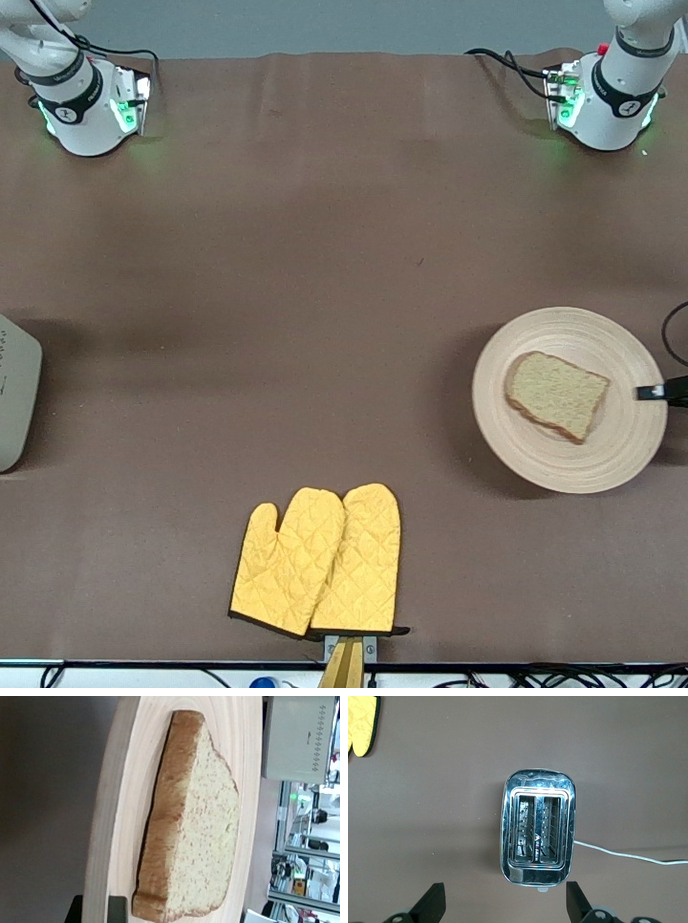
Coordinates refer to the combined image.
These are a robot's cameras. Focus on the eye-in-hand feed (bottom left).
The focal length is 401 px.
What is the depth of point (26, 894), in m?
0.248
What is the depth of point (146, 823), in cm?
21.2
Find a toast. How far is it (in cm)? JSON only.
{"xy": [193, 821], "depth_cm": 22.2}
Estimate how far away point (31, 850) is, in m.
0.248
